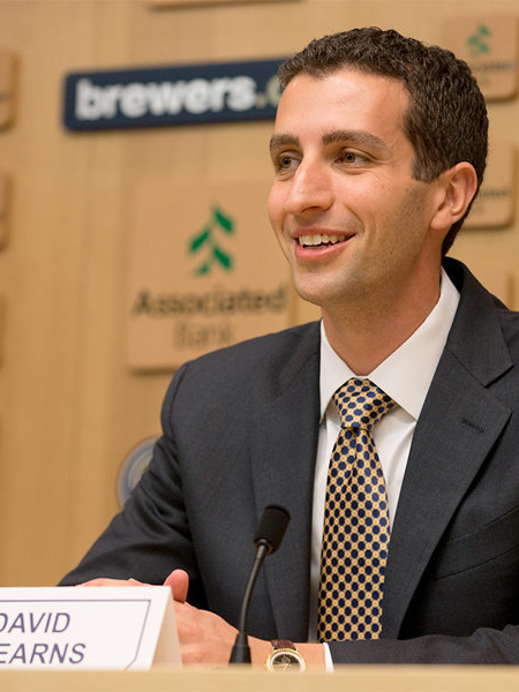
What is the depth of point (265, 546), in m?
2.95
